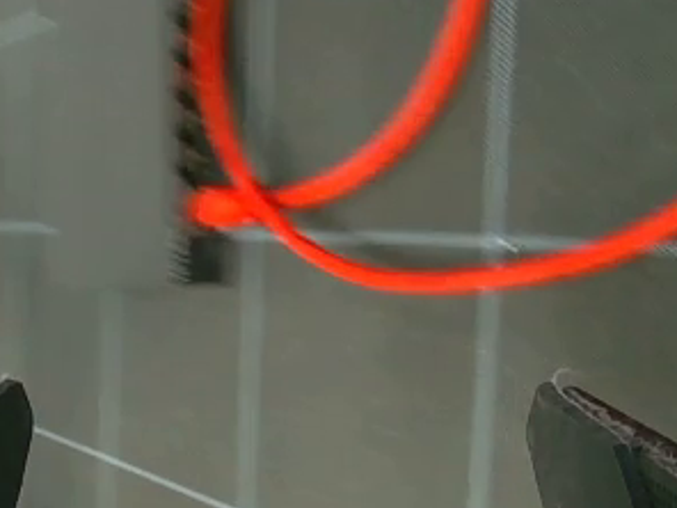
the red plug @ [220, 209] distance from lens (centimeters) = 32.5
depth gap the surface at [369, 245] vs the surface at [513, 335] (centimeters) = 4.1
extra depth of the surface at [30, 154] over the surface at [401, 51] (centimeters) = 19.0
